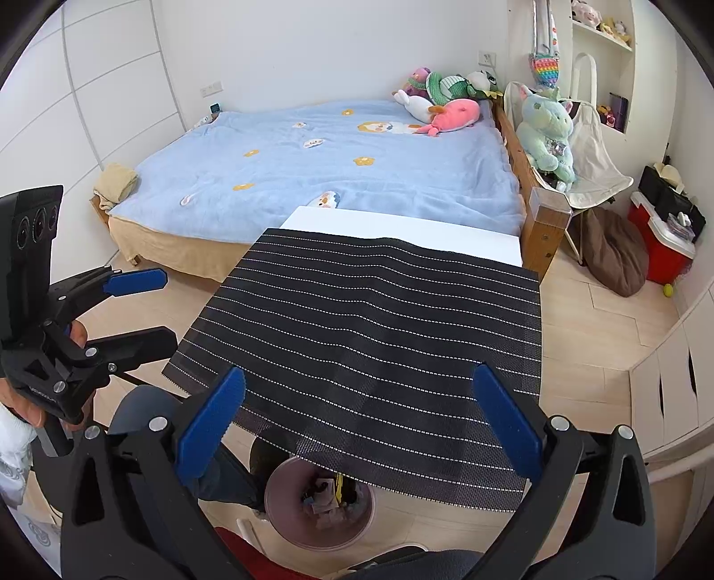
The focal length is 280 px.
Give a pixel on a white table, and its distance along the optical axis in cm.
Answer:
(402, 230), 40.6 cm

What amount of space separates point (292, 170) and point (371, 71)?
0.93 metres

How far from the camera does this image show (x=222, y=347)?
30.3cm

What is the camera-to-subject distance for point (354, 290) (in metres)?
0.34

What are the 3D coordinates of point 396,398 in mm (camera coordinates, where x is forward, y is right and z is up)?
(243, 38, -102)

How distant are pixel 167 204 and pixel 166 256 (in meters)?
0.24

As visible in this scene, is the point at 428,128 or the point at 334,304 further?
the point at 428,128

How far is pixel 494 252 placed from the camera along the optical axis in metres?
0.35

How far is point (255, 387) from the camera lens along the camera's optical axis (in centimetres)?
26.5

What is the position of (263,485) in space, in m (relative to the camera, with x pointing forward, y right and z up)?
(0.442, -0.195, -0.407)

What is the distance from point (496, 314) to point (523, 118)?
1.03 m

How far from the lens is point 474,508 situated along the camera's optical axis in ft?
0.53

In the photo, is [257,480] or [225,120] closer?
[257,480]

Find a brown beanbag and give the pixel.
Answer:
[616,254]

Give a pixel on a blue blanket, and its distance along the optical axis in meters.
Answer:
[335, 161], 0.797 meters

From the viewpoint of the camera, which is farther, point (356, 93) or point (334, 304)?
point (356, 93)

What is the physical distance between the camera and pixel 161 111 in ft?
4.74

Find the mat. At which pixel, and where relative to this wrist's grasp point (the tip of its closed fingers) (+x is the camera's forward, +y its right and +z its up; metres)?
(379, 339), offset (0.158, 0.023, -0.016)

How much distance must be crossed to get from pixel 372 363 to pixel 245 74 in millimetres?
1997

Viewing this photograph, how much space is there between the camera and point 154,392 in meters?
0.27

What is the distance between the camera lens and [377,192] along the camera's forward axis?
0.58m
